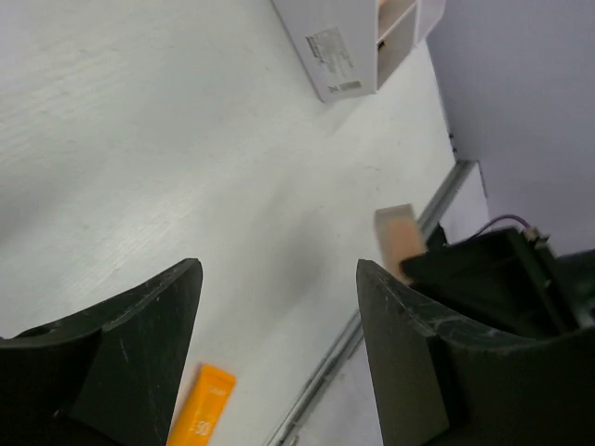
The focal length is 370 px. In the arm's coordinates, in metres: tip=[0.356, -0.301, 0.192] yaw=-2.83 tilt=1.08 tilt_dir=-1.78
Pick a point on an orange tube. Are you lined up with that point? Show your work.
Orange tube: at (192, 429)
Going straight down, the gripper lands at: (130, 246)
Offset right in the picture: about 0.048 m
Offset up in the picture: about -0.158 m
Picture right, in the arm's axes = (cos(yaw), sin(yaw)) = (cos(-2.83), sin(-2.83)) = (-0.952, -0.307)
Picture up, in the arm's axes = (-sin(yaw), cos(yaw)) = (0.307, -0.952)
Move = offset right * picture right + offset up * picture up = 0.048 * (-0.952, -0.307) + (-0.158) * (0.307, -0.952) = (-0.094, 0.136) m
Goal = tip + move = (0.356, -0.301) + (-0.094, 0.136) = (0.262, -0.165) m
Distance to move = sqrt((-0.094)^2 + 0.136^2) = 0.165 m
Lined up (within 0.02 m)? 0.165 >= 0.02, so no
